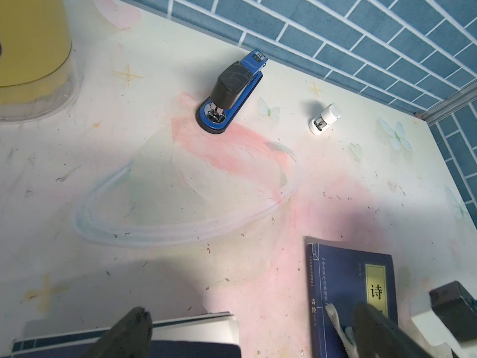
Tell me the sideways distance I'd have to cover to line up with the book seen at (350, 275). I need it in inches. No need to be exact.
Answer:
5in right, approximately.
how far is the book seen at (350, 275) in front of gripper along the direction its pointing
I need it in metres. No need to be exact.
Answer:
Still 0.13m.
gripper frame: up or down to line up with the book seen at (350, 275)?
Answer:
It's down.
